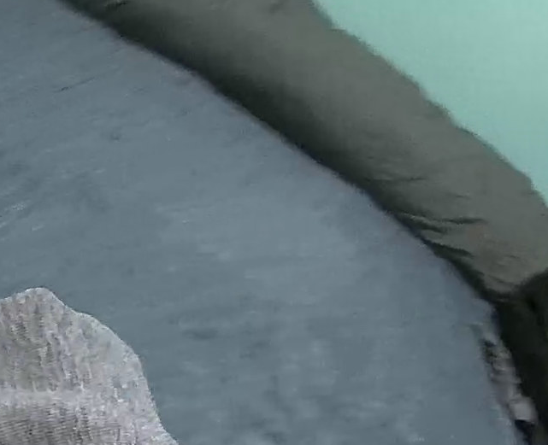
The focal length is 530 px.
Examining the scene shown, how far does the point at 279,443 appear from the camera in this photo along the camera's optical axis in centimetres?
35.8

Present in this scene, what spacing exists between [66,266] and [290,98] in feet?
1.740

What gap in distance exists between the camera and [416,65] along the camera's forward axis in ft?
3.585

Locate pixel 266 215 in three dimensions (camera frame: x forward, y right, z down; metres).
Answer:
(0.620, -0.009, -0.008)

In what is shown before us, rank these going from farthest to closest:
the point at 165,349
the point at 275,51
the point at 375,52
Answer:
1. the point at 375,52
2. the point at 275,51
3. the point at 165,349

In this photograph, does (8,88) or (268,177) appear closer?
(8,88)

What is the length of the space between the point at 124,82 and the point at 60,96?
142 mm

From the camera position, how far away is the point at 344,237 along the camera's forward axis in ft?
2.309

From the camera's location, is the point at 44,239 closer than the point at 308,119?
Yes

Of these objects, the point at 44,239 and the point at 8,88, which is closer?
the point at 44,239

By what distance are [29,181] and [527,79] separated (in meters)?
1.043

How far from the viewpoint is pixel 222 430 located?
33.8 cm

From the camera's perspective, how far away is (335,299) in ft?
1.857

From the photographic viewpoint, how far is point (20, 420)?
10.3 centimetres

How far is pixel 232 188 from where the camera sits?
62.8 cm

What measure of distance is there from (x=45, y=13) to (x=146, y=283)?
2.072 ft

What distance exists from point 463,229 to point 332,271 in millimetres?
335

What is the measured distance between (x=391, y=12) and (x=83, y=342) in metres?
1.108

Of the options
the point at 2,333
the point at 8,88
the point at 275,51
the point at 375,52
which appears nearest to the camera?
the point at 2,333

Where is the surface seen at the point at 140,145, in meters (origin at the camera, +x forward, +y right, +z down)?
(0.588, -0.147, -0.091)

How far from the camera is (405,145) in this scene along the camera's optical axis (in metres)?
0.836

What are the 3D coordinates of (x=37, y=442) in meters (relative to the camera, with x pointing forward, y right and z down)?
(0.100, -0.052, 0.048)

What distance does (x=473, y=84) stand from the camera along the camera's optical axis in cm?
108.3
